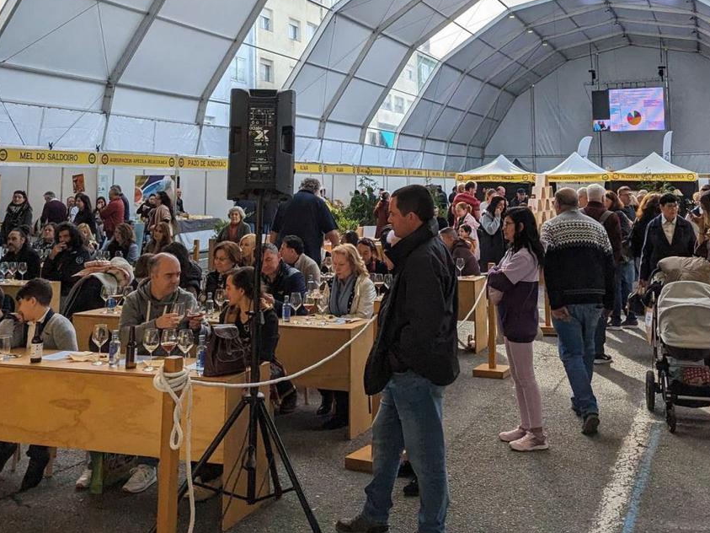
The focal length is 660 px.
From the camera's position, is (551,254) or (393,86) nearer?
(551,254)

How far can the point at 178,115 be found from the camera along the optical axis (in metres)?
15.8

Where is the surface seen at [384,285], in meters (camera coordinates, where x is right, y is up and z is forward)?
(0.27, -0.17, 5.93)

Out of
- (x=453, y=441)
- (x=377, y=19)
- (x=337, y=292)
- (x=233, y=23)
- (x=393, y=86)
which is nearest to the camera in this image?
(x=453, y=441)

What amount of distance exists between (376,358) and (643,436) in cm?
241

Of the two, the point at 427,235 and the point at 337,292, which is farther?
the point at 337,292

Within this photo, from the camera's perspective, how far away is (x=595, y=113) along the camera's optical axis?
28.4 meters

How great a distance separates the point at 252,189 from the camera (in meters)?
3.46

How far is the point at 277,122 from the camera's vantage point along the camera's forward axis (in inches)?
136

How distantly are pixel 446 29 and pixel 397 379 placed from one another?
2209cm

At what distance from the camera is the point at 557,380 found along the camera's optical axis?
18.7 feet

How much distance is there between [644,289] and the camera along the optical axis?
16.0 ft

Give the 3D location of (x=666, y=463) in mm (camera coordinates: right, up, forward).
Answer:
(1827, -1154, 3759)

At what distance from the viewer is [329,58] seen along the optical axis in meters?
18.4

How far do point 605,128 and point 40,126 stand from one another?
23326 mm

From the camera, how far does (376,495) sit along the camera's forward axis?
299 cm

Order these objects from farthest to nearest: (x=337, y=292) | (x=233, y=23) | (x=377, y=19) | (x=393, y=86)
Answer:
(x=393, y=86), (x=377, y=19), (x=233, y=23), (x=337, y=292)

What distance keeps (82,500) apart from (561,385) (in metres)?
3.73

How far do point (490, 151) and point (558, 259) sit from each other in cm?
2925

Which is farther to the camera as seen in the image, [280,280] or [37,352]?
[280,280]

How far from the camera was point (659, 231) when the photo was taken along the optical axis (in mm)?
5581

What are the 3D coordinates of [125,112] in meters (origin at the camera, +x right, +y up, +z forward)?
(-4.74, 3.20, 14.26)

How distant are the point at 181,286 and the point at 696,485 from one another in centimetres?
389
